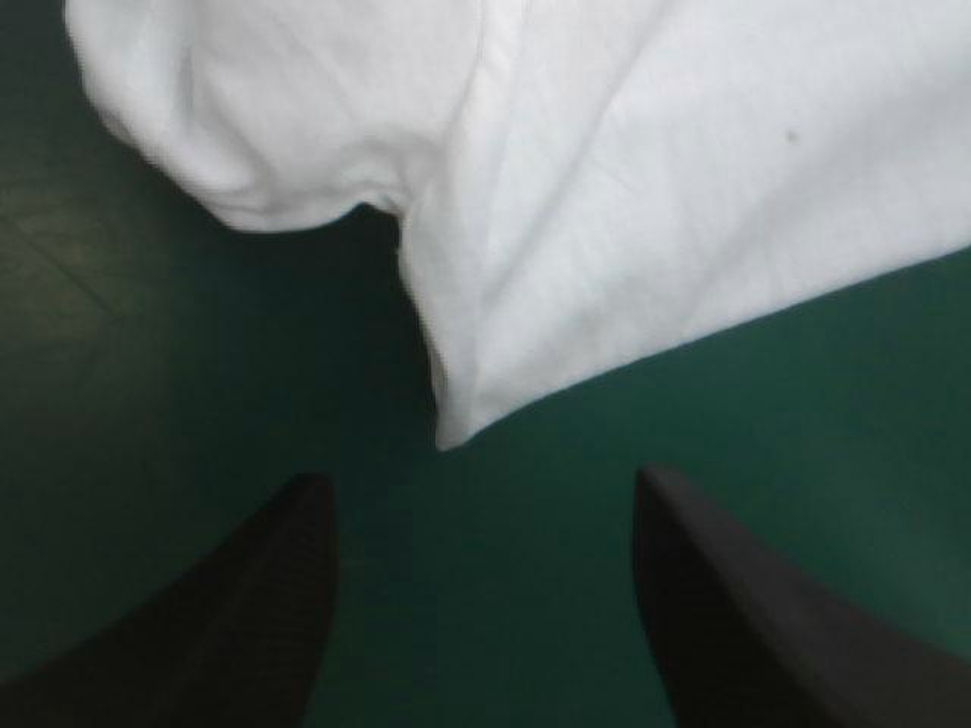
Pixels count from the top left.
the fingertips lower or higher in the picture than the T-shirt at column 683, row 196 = lower
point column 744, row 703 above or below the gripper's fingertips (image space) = below
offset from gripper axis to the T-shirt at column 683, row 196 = 4.1 cm right; 4.2 cm up
